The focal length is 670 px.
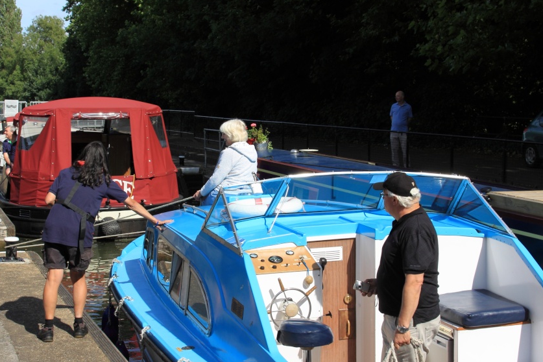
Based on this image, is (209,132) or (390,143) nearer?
(390,143)

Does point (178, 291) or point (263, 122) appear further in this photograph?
point (263, 122)

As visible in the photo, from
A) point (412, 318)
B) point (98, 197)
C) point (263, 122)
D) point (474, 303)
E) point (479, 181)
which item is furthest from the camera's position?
point (263, 122)

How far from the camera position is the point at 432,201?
550cm

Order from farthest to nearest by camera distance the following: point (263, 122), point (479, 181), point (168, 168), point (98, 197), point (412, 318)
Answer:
point (263, 122), point (168, 168), point (479, 181), point (98, 197), point (412, 318)

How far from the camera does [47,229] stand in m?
5.39

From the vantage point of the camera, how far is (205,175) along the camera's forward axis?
19.5 meters

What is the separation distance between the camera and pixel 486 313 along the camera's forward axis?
14.2 ft

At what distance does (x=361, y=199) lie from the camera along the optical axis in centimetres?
560

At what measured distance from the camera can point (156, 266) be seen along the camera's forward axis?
22.0ft

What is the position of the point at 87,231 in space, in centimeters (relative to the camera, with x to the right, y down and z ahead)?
(-152, 42, 548)

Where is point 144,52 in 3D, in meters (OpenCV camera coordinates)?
(-7.26, -7.35, 37.92)

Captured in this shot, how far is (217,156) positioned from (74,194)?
50.3ft

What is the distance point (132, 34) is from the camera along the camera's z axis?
3960 cm

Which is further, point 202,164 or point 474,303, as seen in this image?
point 202,164

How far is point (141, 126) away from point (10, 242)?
5.06m

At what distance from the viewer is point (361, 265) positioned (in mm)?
4818

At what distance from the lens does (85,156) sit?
5468 millimetres

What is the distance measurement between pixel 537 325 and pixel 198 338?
2464mm

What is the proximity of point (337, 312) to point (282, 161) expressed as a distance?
8.54 m

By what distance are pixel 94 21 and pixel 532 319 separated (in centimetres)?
4411

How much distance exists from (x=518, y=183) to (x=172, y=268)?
7.19m

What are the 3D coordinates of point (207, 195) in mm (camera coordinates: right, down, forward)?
(-658, 151, 6890)
